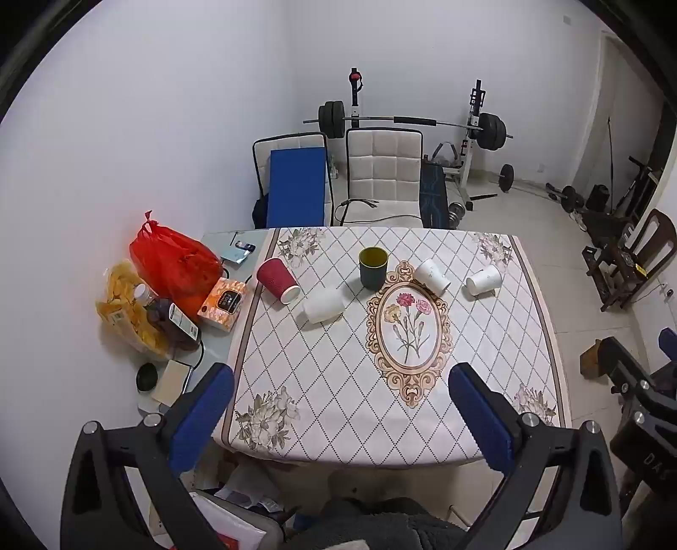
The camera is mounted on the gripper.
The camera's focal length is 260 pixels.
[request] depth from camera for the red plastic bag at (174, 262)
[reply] 59 cm.
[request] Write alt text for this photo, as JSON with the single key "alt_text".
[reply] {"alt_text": "A table with a patterned floral cloth and several cups on it, in a white-walled room with chairs and a barbell rack behind."}
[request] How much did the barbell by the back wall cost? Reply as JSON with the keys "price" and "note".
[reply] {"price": null, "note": "The photo doesn't show what the barbell cost, so I can't tell."}
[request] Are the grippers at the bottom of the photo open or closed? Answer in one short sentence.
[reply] They look open, with a wide gap between the blue-padded jaws.
